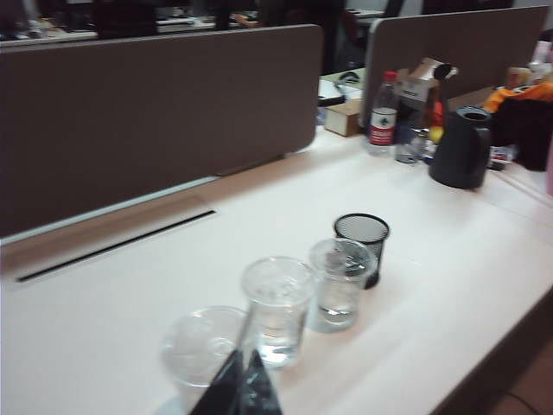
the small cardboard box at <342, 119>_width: 4.4 inches
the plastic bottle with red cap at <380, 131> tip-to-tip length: 9.2 inches
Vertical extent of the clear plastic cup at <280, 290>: 4.9 inches
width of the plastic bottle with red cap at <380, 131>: 2.6 inches
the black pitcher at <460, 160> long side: 7.7 inches
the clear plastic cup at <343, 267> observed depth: 21.2 inches
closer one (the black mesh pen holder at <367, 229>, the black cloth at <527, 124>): The black mesh pen holder
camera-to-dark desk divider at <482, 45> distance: 58.4 inches
